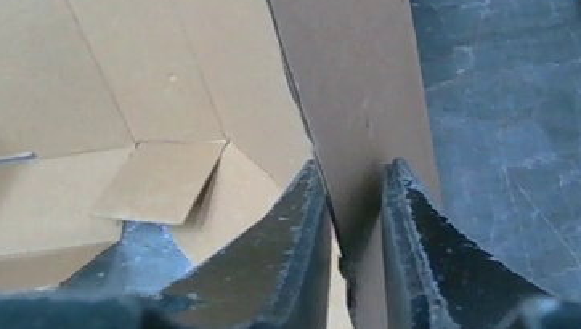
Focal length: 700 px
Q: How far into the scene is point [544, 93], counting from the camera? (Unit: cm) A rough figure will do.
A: 35 cm, roughly.
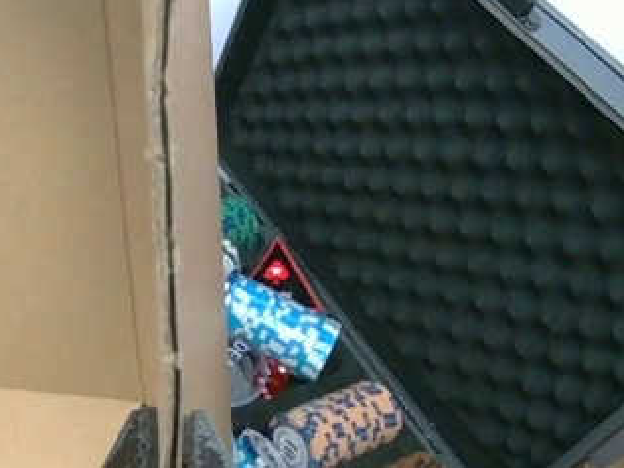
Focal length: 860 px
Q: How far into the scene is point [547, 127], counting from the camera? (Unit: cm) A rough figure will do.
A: 43 cm, roughly.
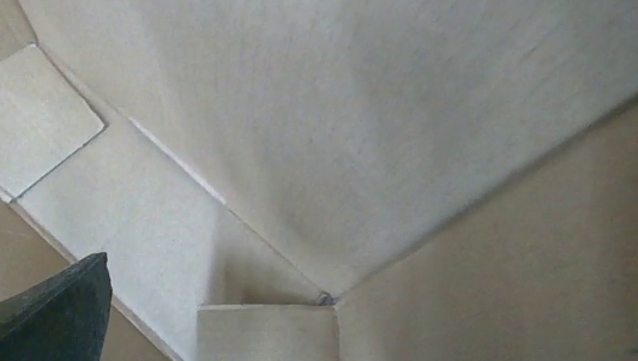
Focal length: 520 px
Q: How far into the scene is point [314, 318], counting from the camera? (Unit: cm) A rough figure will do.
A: 19 cm, roughly.
